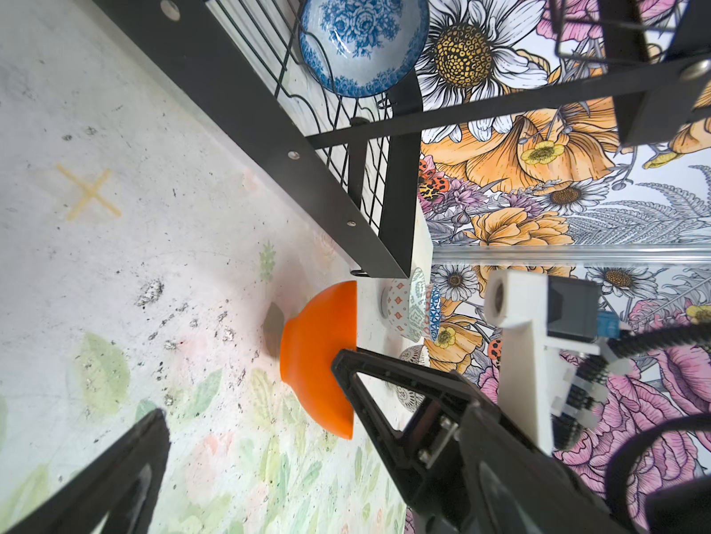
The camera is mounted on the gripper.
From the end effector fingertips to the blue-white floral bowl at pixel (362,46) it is 35 cm.
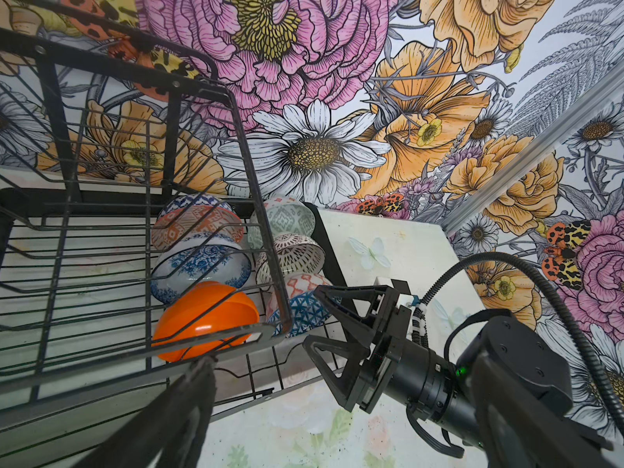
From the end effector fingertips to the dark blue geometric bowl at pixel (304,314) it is 33 cm.
